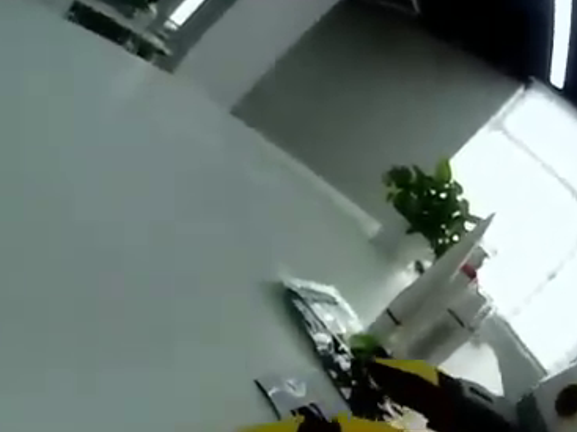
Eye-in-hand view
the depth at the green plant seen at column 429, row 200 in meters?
0.98 metres
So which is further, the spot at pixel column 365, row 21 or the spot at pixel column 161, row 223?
the spot at pixel column 365, row 21
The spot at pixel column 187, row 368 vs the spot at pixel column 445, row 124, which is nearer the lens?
the spot at pixel column 187, row 368
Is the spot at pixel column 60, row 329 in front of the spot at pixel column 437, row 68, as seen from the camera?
yes
